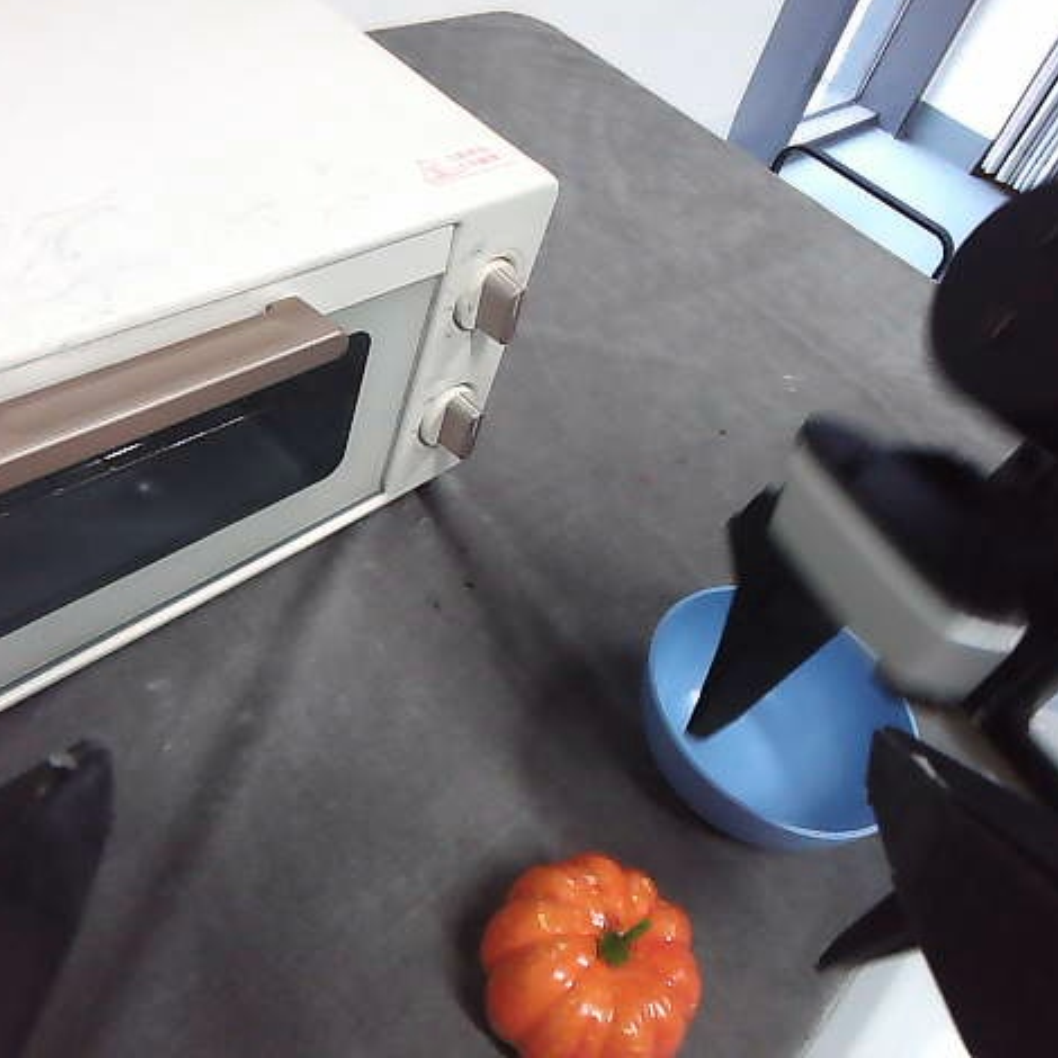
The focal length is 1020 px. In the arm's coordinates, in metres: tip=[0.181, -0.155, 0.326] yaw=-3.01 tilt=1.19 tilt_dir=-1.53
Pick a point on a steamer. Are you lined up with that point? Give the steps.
Steamer: pixel (97, 273)
Spot straight below the gripper: below the picture
Gap right in the picture ≈ -0.110 m
Gap up in the picture ≈ 0.218 m
Picture right, in the arm's axes = (cos(yaw), sin(yaw)) = (cos(-3.01), sin(-3.01)) = (-0.991, -0.131)
Picture up, in the arm's axes = (-sin(yaw), cos(yaw)) = (0.131, -0.991)
Move = gap right * picture right + gap up * picture up = -0.110 * (-0.991, -0.131) + 0.218 * (0.131, -0.991) = (0.138, -0.202) m
Target = tip + move = (0.181, -0.155) + (0.138, -0.202) = (0.319, -0.357) m
Distance to move = sqrt(0.138^2 + (-0.202)^2) = 0.245 m
Lined up (within 0.02 m)? 0.245 >= 0.02, so no
